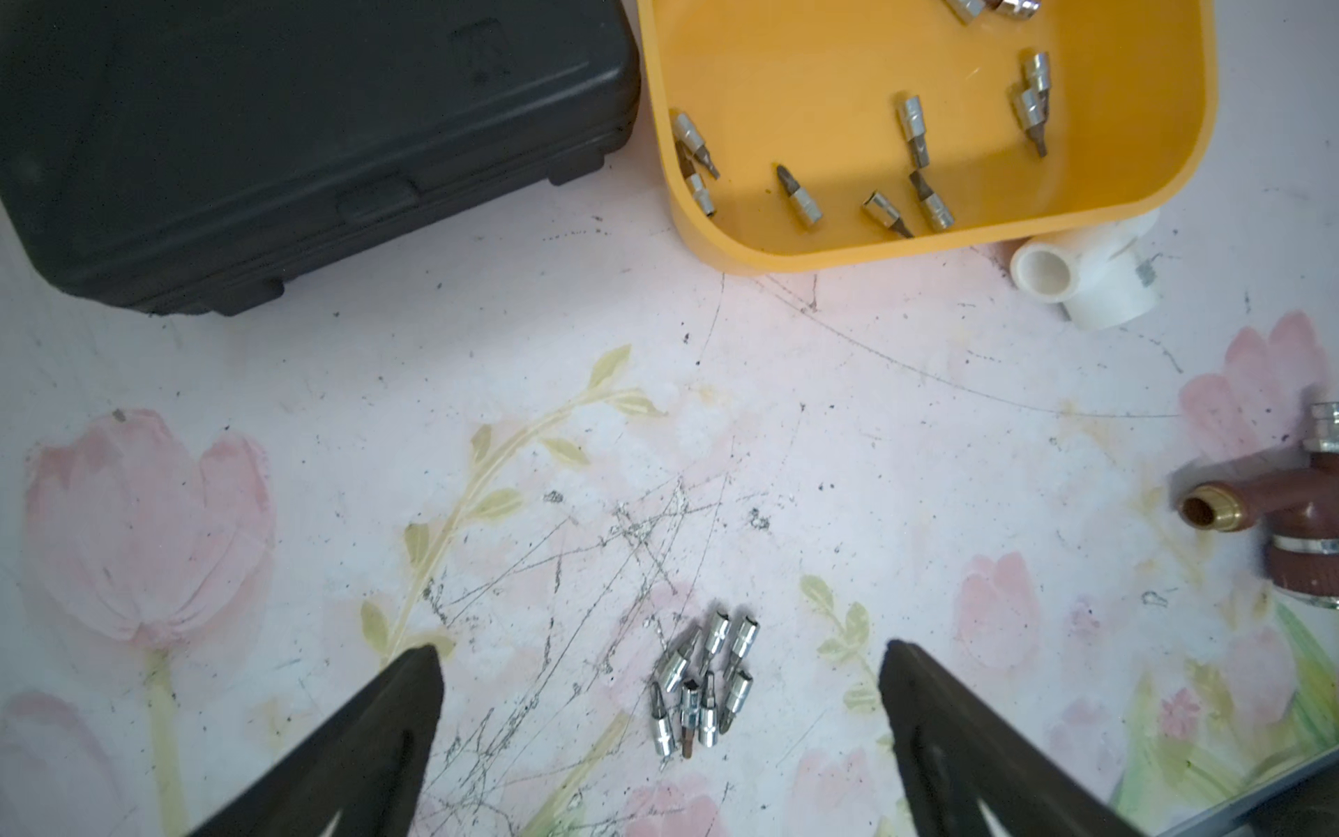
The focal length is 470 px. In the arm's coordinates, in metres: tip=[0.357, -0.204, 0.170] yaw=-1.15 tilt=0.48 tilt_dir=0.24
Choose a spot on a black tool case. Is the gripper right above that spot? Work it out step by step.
Black tool case: pixel (225, 144)
Going straight down, the gripper lands at: (634, 512)
Offset right in the image ≈ -0.145 m
Offset up in the image ≈ 0.138 m
Image right, in the arm's axes = (cos(yaw), sin(yaw)) = (cos(-1.15), sin(-1.15)) = (0.408, -0.913)
Image up, in the arm's axes = (-sin(yaw), cos(yaw)) = (0.913, 0.408)
Move = offset right · image right + offset up · image up = -0.145 · (0.408, -0.913) + 0.138 · (0.913, 0.408) = (0.067, 0.189) m
Target = tip + move = (0.357, -0.204) + (0.067, 0.189) = (0.424, -0.015) m
Length of the move = √(0.067² + 0.189²) = 0.201 m
Lined up (within 0.02 m)? 0.201 ≥ 0.02, so no
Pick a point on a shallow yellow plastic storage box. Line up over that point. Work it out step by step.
Shallow yellow plastic storage box: pixel (788, 77)
Going straight down, the gripper lands at: (634, 512)
Offset right in the image ≈ 0.081 m
Offset up in the image ≈ 0.213 m
Image right, in the arm's axes = (cos(yaw), sin(yaw)) = (cos(-1.15), sin(-1.15)) = (0.408, -0.913)
Image up, in the arm's axes = (-sin(yaw), cos(yaw)) = (0.913, 0.408)
Move = offset right · image right + offset up · image up = 0.081 · (0.408, -0.913) + 0.213 · (0.913, 0.408) = (0.228, 0.013) m
Target = tip + move = (0.357, -0.204) + (0.228, 0.013) = (0.585, -0.191) m
Length of the move = √(0.228² + 0.013²) = 0.228 m
Lined up before the move (within 0.02 m)? 0.228 ≥ 0.02, so no
